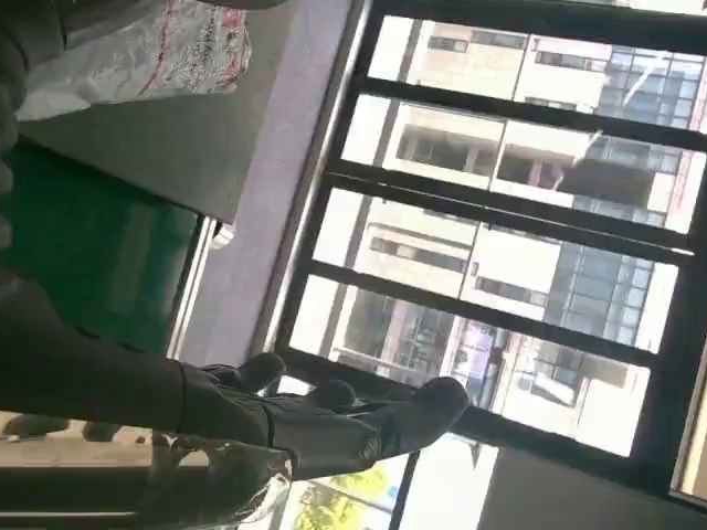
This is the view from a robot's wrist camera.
depth at the spot at pixel column 485, row 351 (m):
2.20
distance camera to the spot at pixel column 391, row 194 (m):
2.38
camera proximity the spot at pixel column 168, row 162 vs the spot at pixel column 379, row 378:
spot at pixel column 168, row 162
